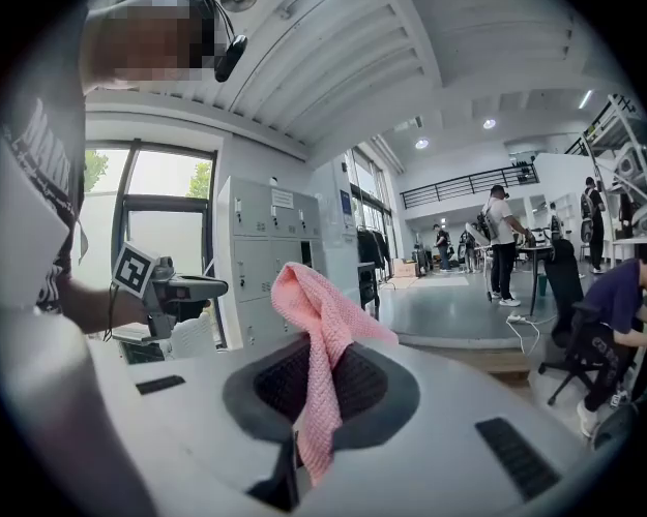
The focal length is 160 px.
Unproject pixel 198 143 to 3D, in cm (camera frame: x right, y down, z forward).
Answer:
(-136.9, -125.0, 119.0)

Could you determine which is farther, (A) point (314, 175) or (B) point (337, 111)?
(A) point (314, 175)

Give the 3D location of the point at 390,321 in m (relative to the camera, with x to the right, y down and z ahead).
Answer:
(0.865, 0.811, 1.845)

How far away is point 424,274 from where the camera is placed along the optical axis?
455.3 centimetres

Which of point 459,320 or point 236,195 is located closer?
point 236,195

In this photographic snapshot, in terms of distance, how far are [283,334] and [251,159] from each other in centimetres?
181.2

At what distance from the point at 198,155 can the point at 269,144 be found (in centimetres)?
85.8

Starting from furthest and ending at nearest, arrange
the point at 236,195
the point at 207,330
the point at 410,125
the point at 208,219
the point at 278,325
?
the point at 410,125 → the point at 208,219 → the point at 278,325 → the point at 236,195 → the point at 207,330

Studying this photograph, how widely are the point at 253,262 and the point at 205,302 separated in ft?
2.692

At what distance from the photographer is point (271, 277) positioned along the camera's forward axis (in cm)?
113.3

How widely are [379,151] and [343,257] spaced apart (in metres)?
5.101

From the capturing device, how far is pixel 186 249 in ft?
4.320

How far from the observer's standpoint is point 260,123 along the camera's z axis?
1445 millimetres

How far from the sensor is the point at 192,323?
0.487m

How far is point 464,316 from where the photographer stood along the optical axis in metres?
1.426

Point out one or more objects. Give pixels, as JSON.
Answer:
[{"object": "cloth", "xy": [320, 335]}]

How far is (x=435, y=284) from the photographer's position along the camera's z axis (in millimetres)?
3143

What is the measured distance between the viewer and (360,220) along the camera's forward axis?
3.678 metres
